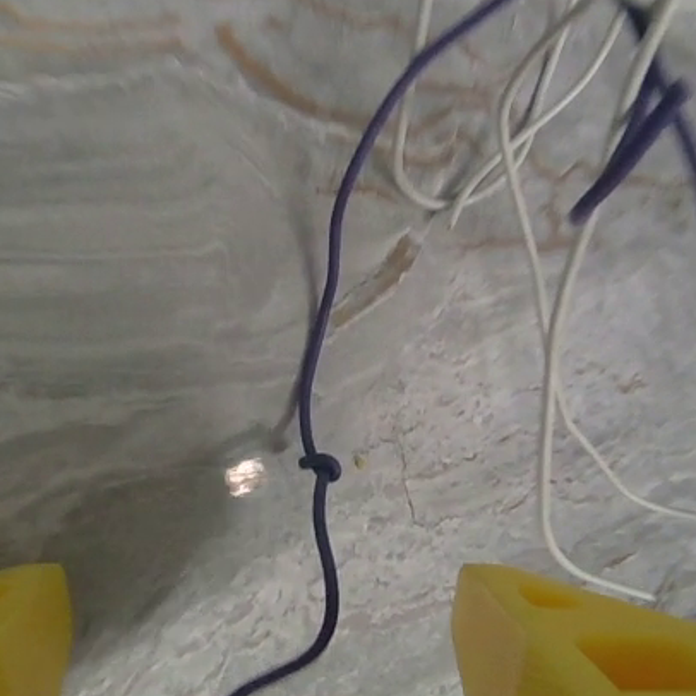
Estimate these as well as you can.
### what is distance of the small knot seen at (324, 467) to the camera
Spell it out.
twelve centimetres

### gripper has to go right for the small knot seen at (324, 467)?
yes

